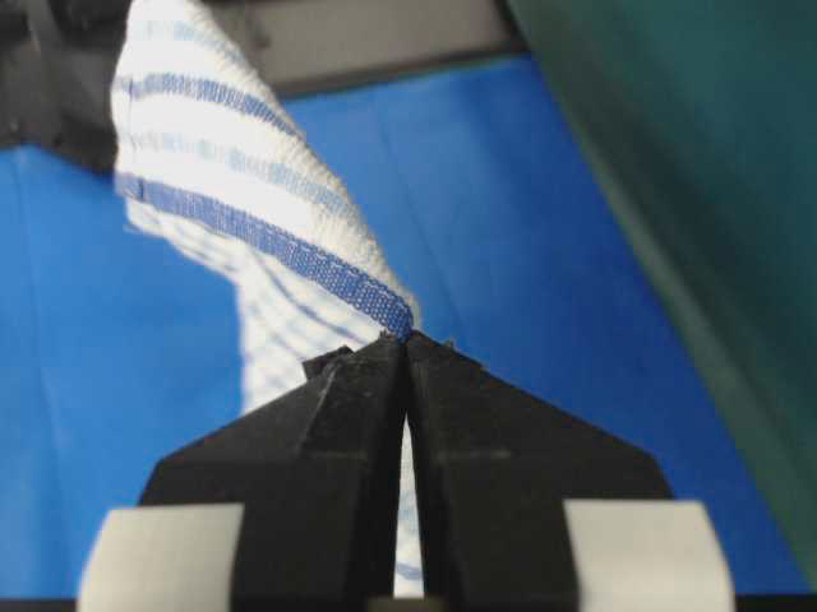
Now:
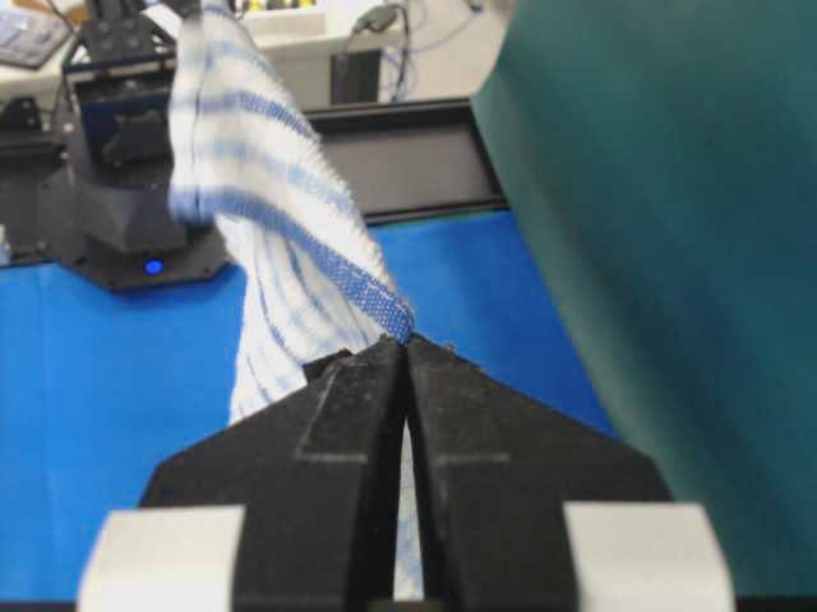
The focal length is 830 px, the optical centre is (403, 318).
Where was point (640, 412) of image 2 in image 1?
[686, 271]
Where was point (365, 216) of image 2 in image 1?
[370, 73]
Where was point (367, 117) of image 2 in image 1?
out of view
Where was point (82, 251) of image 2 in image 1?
[58, 131]
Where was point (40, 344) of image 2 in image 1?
[22, 236]
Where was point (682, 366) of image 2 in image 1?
[735, 215]
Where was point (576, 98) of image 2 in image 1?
out of view
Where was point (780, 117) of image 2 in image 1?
out of view
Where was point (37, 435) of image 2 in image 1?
[28, 333]
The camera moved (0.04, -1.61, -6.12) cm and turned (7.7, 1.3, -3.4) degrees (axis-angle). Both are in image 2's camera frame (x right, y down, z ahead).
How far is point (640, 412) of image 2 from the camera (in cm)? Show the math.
Same point in image 1: (686, 271)
Lens distortion: small
Without the rotation = (686, 271) rotated by (-7.7, -1.3, 3.4) degrees = (665, 399)
Disparity in x = 665 − 640 = 25 px
Pixels from centre = 665 − 403 = 262 px
Depth = (focal length × move right − pixels from centre × move ahead) ÷ disparity = (830 × 0.04 − 262 × (-6.12)) ÷ 25 = (33.2 − (-1603.44)) ÷ 25 = 1636.64 ÷ 25 = 65.5 cm
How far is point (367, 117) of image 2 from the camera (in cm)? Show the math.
Same point in image 1: out of view, so can't triangulate
Depth by eye ≈ 87.6 cm
